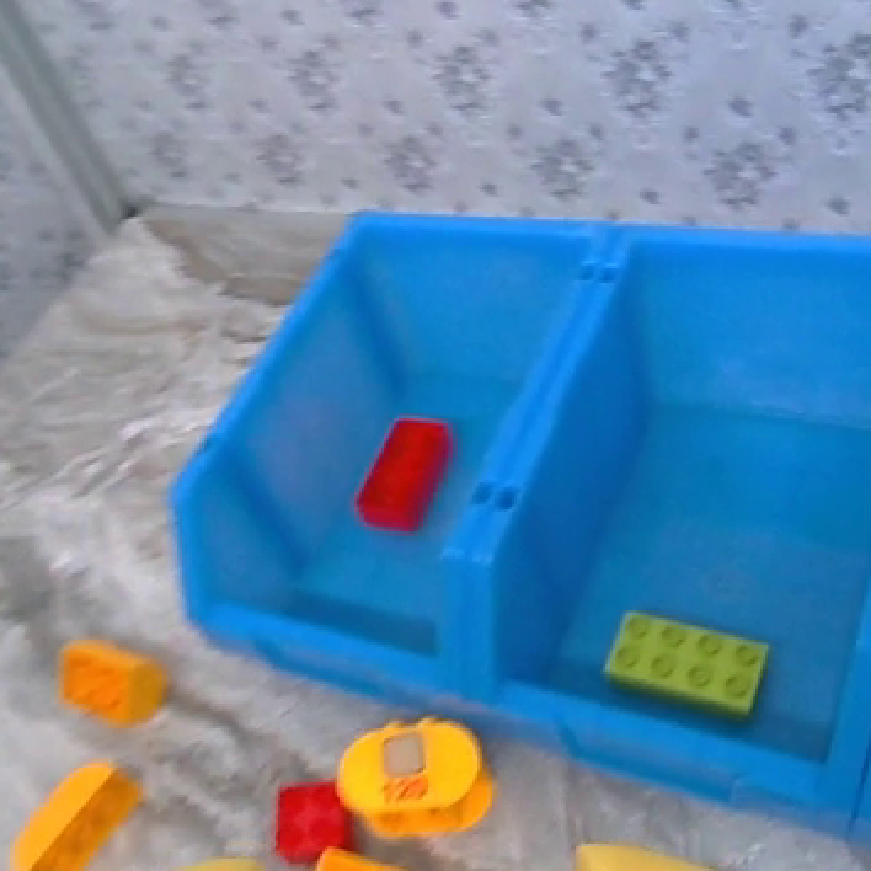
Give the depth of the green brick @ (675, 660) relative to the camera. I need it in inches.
roughly 16.6 in
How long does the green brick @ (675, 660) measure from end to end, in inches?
roughly 2.5 in
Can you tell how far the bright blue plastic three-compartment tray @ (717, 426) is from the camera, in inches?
roughly 20.3 in
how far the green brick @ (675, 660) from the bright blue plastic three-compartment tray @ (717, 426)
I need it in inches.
roughly 6.1 in
